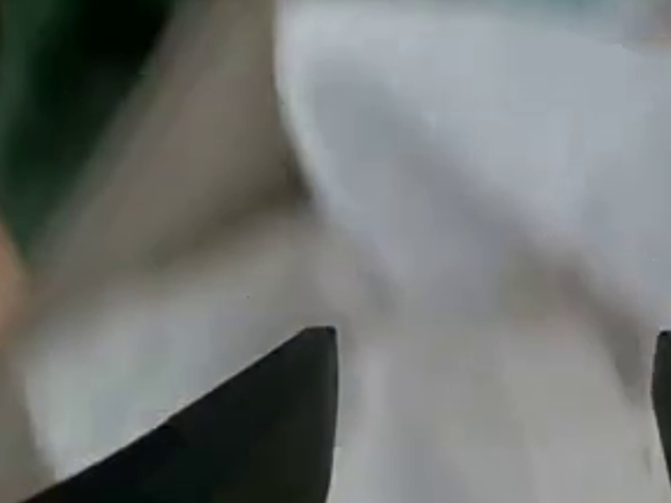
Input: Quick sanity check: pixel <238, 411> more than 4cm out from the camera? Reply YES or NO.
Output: YES
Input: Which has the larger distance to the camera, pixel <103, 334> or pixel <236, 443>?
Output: My answer is pixel <103, 334>.
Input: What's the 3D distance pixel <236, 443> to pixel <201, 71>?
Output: ~14.1cm
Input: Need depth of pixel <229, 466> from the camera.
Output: It's about 6.7cm away.
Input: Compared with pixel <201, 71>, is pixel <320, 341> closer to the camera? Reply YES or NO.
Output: YES
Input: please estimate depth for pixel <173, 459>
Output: I'd say 6.8cm.
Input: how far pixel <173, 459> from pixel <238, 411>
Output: I get 1.0cm.
